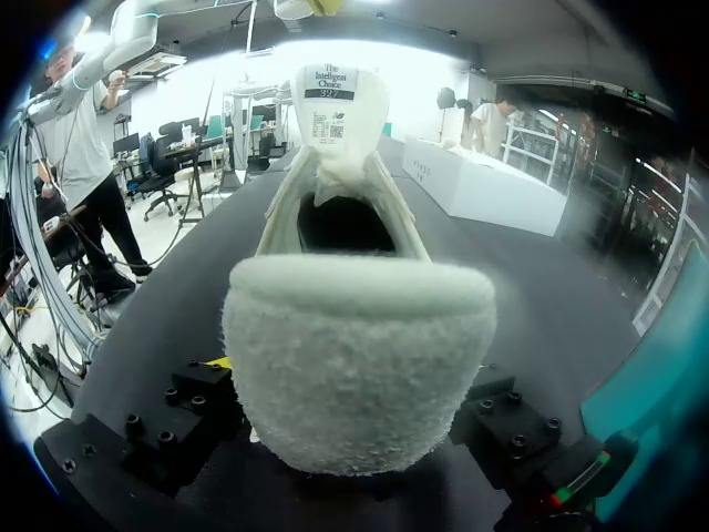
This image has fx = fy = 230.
1. What's the depth to the point at (x=213, y=174)?
around 354.3 centimeters
2. What depth would a depth sensor at the camera report for the point at (x=203, y=314)?
around 15.6 centimeters
3. Is the point at (x=254, y=198) more remote from the camera than the point at (x=263, y=398)? True or false?
true
4. Order the point at (x=218, y=293) and the point at (x=233, y=135) by distance to the camera: which is closest?
the point at (x=218, y=293)
5. What depth does the camera see the point at (x=312, y=412) at?
around 4.5 centimeters
